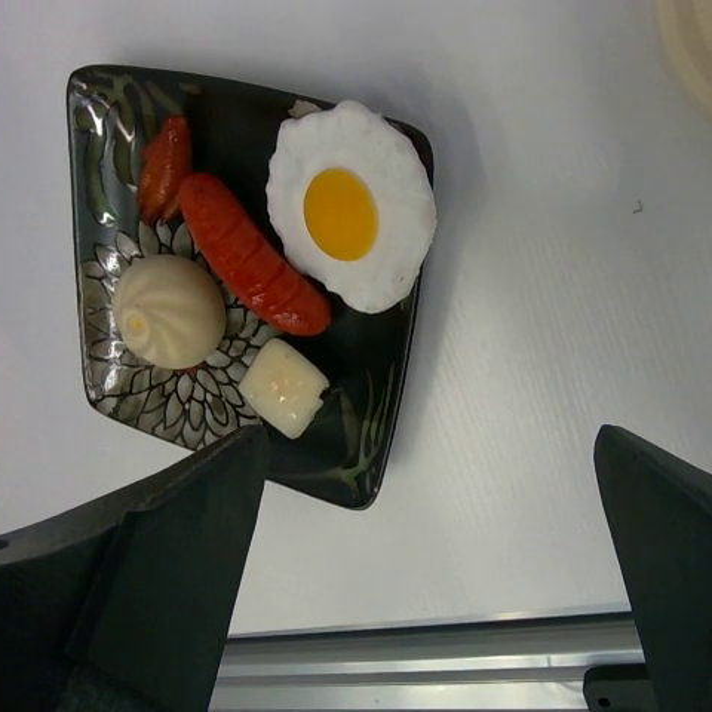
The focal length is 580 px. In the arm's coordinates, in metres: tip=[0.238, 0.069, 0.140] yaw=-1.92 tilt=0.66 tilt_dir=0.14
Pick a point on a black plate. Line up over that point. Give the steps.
Black plate: pixel (119, 104)
Going straight down, the gripper lands at: (530, 325)
Gap right in the image ≈ -0.193 m
Gap up in the image ≈ 0.101 m
Image right, in the arm's axes = (cos(yaw), sin(yaw)) = (cos(-1.92), sin(-1.92)) = (-0.342, -0.940)
Image up, in the arm's axes = (-sin(yaw), cos(yaw)) = (0.940, -0.342)
Move = gap right * image right + gap up * image up = -0.193 * (-0.342, -0.940) + 0.101 * (0.940, -0.342) = (0.161, 0.147) m
Goal = tip + move = (0.238, 0.069) + (0.161, 0.147) = (0.399, 0.216) m
Distance to move = sqrt(0.161^2 + 0.147^2) = 0.218 m
Lined up to begin with (within 0.02 m)? 0.218 >= 0.02, so no
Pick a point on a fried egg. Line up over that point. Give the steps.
Fried egg: pixel (352, 211)
Going straight down, the gripper lands at: (530, 325)
Gap right in the image ≈ -0.071 m
Gap up in the image ≈ 0.052 m
Image right, in the arm's axes = (cos(yaw), sin(yaw)) = (cos(-1.92), sin(-1.92)) = (-0.342, -0.940)
Image up, in the arm's axes = (-sin(yaw), cos(yaw)) = (0.940, -0.342)
Move = gap right * image right + gap up * image up = -0.071 * (-0.342, -0.940) + 0.052 * (0.940, -0.342) = (0.073, 0.049) m
Goal = tip + move = (0.238, 0.069) + (0.073, 0.049) = (0.311, 0.118) m
Distance to move = sqrt(0.073^2 + 0.049^2) = 0.088 m
Lined up to begin with (within 0.02 m)? 0.088 >= 0.02, so no
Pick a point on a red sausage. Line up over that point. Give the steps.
Red sausage: pixel (233, 245)
Going straight down, the gripper lands at: (530, 325)
Gap right in the image ≈ -0.130 m
Gap up in the image ≈ 0.037 m
Image right, in the arm's axes = (cos(yaw), sin(yaw)) = (cos(-1.92), sin(-1.92)) = (-0.342, -0.940)
Image up, in the arm's axes = (-sin(yaw), cos(yaw)) = (0.940, -0.342)
Move = gap right * image right + gap up * image up = -0.130 * (-0.342, -0.940) + 0.037 * (0.940, -0.342) = (0.079, 0.110) m
Goal = tip + move = (0.238, 0.069) + (0.079, 0.110) = (0.317, 0.179) m
Distance to move = sqrt(0.079^2 + 0.110^2) = 0.135 m
Lined up to begin with (within 0.02 m)? 0.135 >= 0.02, so no
